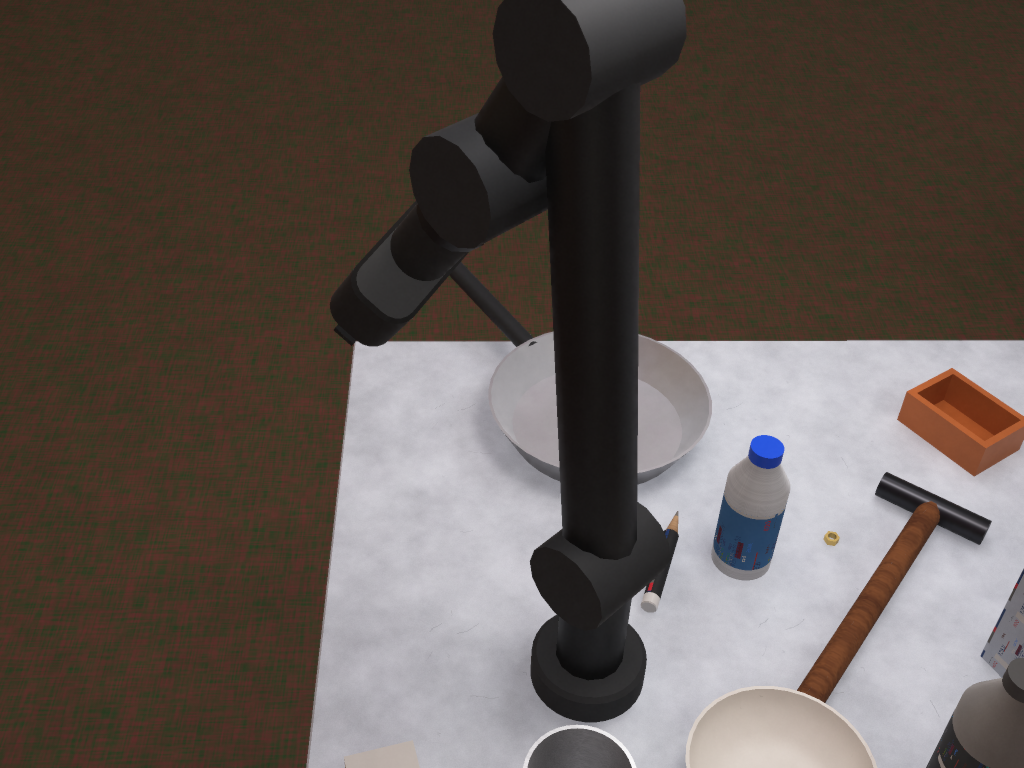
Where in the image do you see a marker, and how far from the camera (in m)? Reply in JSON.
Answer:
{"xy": [659, 583], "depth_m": 1.054}

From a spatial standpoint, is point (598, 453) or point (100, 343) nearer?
point (598, 453)

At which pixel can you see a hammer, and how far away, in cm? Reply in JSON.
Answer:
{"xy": [889, 575], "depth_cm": 105.6}

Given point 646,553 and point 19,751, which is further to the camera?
point 19,751

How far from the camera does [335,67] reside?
3.328m

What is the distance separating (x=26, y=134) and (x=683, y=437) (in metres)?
2.403

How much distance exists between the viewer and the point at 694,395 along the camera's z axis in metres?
1.235

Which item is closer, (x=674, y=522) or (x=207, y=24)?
(x=674, y=522)

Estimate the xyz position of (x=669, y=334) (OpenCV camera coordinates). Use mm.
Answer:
(336, -105, 2400)

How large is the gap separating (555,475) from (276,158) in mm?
1995

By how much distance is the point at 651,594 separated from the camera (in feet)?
3.423

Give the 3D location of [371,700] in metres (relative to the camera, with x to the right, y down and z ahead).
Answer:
(-0.121, 0.272, 0.968)

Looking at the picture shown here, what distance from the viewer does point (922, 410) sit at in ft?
4.011

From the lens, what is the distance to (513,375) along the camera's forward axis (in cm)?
125.9

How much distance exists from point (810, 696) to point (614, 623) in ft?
0.597

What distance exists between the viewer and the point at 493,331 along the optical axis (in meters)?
2.392

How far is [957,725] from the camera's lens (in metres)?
0.833

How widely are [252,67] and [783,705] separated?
2835 millimetres

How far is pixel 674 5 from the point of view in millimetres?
635
